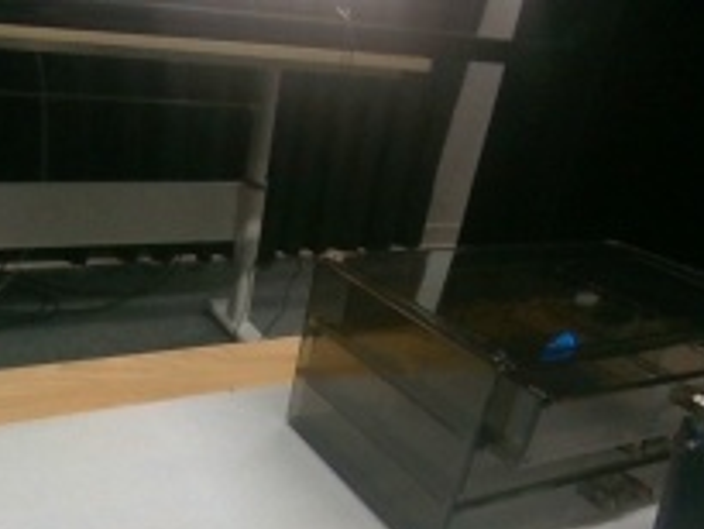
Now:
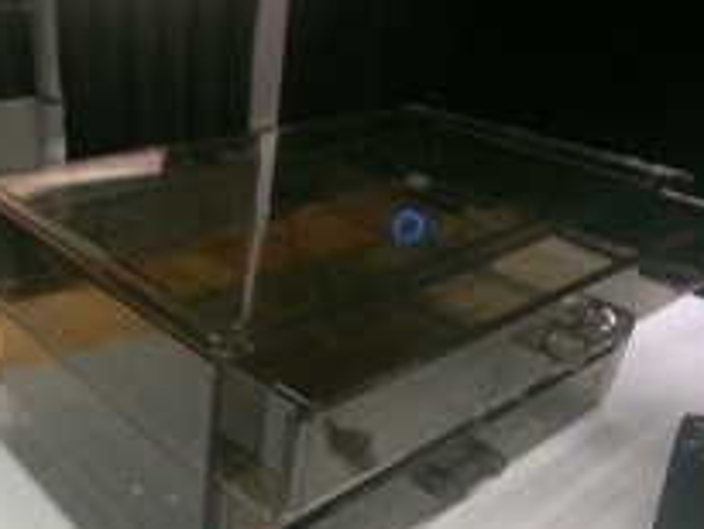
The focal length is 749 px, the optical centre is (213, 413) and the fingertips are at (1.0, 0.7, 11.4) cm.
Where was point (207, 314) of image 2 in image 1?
[487, 348]
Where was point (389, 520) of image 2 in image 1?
[565, 515]
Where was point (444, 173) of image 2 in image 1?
[621, 292]
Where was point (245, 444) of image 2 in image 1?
[495, 427]
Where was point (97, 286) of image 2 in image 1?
[416, 327]
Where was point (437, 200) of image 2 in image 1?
[612, 311]
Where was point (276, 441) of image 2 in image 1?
[521, 422]
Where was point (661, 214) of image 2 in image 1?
out of view
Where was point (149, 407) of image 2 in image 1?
[436, 401]
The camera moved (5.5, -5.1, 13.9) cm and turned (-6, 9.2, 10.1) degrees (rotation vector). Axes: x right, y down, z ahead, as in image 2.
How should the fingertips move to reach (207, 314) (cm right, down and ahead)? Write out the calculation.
Same point in image 1: (487, 348)
Lens distortion: small
Corrected for the turn = (487, 348) rotated by (6, -9.2, -10.1) degrees = (339, 237)
Shift in x = 339 - 207 = 132 px
Pixels from centre = 339 - 213 = 126 px
Depth = (focal length * move right - pixels from centre * move ahead) / shift = (749 * 5.5 - 126 * 13.9) / 132 = (4119.5 - 1751.4) / 132 = 2368.1 / 132 = 17.9 cm
Right of the camera = (x - centre x) * depth / focal length = (207 - 213) * 17.9 / 749 = -0.1 cm
Down from the camera = (y - centre y) * depth / focal length = (314 - 413) * 17.9 / 749 = -2.4 cm
From the fingertips = (right, down, depth) - fingertips = (-0.1, -2.4, 17.9) - (1.0, 0.7, 11.4) = (-1.1, -3.1, 6.5) cm
Would the fingertips close on that exact spot? no
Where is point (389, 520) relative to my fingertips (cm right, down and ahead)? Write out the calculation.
Same point in image 1: (565, 515)
Lens distortion: small
Corrected for the turn = (565, 515) rotated by (6, -9.2, -10.1) degrees = (431, 384)
Shift in y = 384 - 520 = -136 px
Pixels from centre = 384 - 413 = -29 px
Depth = (focal length * move down - pixels from centre * move ahead) / shift = (749 * (-5.1) - (-29) * 13.9) / (-136) = (-3819.9 - (-403.1)) / (-136) = -3416.8 / (-136) = 25.1 cm
Right of the camera = (x - centre x) * depth / focal length = (389 - 213) * 25.1 / 749 = 5.9 cm
Down from the camera = (y - centre y) * depth / focal length = (520 - 413) * 25.1 / 749 = 3.6 cm
From the fingertips = (right, down, depth) - fingertips = (5.9, 3.6, 25.1) - (1.0, 0.7, 11.4) = (4.9, 2.9, 13.7) cm
Would the fingertips close on that exact spot? no
